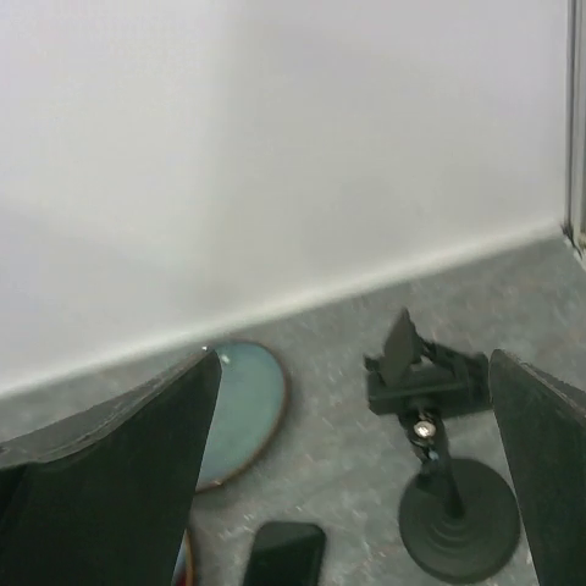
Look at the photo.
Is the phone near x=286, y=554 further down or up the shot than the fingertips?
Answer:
down
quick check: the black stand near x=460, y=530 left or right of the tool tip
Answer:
right
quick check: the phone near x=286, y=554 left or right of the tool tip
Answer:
left
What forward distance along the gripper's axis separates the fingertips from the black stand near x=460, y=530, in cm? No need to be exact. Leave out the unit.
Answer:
4
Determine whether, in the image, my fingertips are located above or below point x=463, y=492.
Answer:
above
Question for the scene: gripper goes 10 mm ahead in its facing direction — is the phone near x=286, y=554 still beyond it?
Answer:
yes
